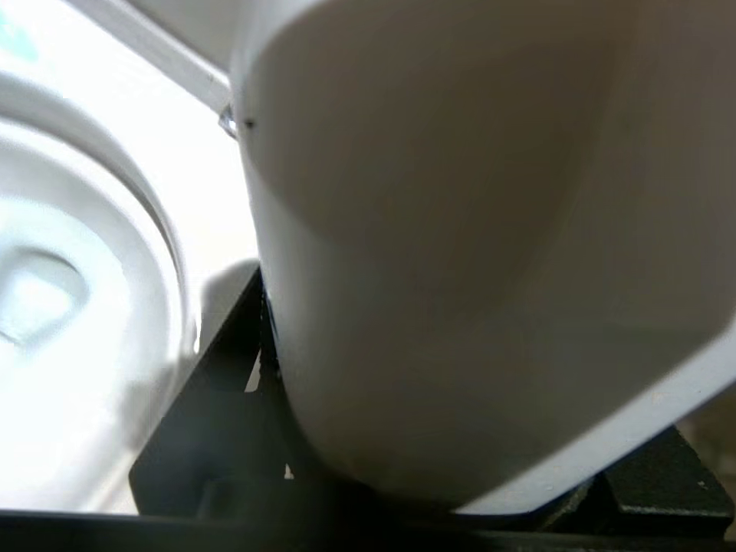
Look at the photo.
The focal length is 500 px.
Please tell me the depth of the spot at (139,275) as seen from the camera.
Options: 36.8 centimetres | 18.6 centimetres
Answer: 36.8 centimetres
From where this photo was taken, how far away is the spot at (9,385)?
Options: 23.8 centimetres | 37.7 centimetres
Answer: 37.7 centimetres
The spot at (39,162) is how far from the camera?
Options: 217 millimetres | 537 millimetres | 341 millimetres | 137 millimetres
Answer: 341 millimetres
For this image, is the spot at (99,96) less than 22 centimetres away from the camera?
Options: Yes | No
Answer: No
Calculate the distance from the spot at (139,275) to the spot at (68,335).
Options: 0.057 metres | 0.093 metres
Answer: 0.093 metres
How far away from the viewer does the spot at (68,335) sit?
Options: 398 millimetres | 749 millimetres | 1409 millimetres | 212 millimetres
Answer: 398 millimetres
